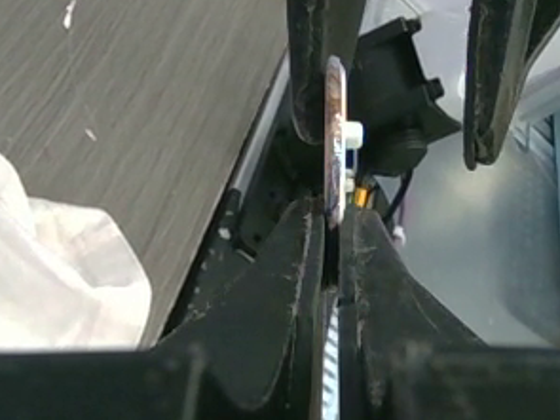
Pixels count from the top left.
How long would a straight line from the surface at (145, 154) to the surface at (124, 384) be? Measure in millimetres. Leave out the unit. 517
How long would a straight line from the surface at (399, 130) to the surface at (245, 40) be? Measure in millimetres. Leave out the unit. 189
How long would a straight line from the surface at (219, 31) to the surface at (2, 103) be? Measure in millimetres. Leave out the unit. 204
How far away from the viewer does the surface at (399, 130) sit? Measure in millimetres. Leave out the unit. 524
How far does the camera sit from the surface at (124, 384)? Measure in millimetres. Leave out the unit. 35
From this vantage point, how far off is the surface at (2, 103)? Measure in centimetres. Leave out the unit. 48.9
